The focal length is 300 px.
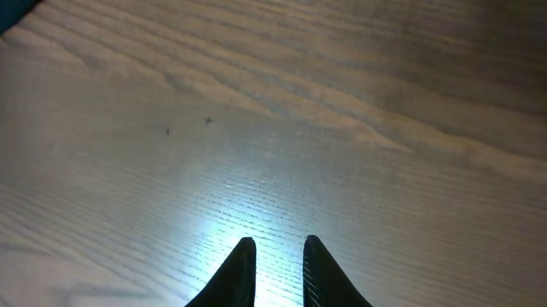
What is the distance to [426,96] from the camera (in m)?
0.22

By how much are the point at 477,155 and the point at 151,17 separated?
0.28m

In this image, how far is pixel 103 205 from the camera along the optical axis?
273 millimetres

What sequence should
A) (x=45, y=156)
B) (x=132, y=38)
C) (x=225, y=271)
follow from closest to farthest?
(x=225, y=271) → (x=132, y=38) → (x=45, y=156)

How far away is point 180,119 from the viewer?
25.4 centimetres

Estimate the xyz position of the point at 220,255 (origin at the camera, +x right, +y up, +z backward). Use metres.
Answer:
(-0.044, -0.086, -0.253)

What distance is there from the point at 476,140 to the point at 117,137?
0.950 feet

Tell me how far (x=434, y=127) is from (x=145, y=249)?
25.9 cm

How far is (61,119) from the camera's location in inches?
10.88

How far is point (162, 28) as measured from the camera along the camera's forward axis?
0.25 metres

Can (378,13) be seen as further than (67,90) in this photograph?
No

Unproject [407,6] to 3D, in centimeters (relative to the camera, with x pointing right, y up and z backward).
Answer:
(9.8, 10.8, -21.5)

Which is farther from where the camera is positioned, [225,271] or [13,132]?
[13,132]

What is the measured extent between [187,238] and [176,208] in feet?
0.09

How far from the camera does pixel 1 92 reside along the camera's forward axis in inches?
11.33

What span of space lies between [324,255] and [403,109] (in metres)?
0.17

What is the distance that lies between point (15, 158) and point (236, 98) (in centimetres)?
22.8

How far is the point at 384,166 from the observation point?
22.4cm

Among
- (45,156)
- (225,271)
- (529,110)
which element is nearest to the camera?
(225,271)

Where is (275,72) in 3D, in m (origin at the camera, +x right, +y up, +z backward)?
(0.002, 0.064, -0.236)

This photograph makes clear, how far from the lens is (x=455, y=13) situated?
209 millimetres

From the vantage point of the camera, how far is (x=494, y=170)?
209mm
